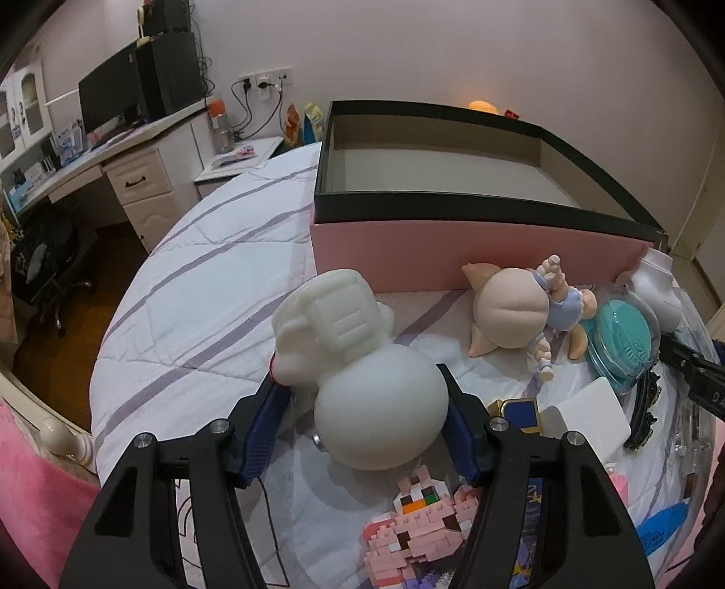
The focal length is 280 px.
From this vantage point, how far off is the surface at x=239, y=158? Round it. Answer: 96 centimeters
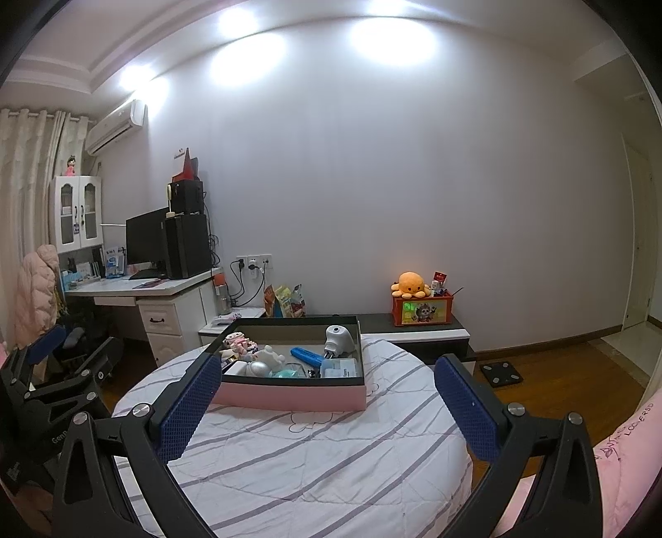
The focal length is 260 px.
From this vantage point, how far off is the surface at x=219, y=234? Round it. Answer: 158 centimeters
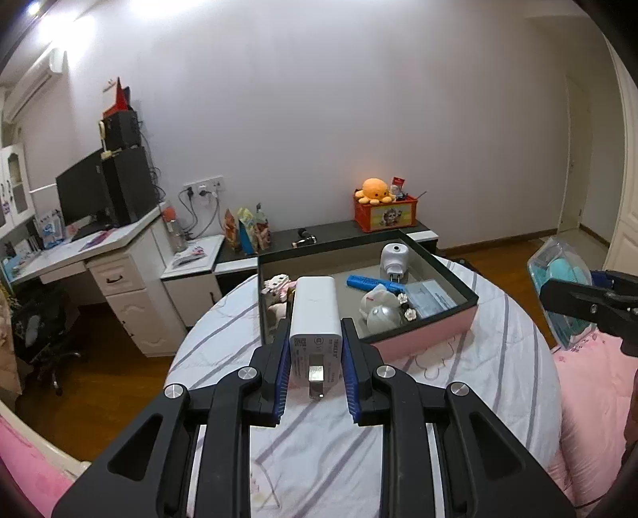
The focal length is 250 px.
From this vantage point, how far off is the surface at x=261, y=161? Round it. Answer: 126 centimeters
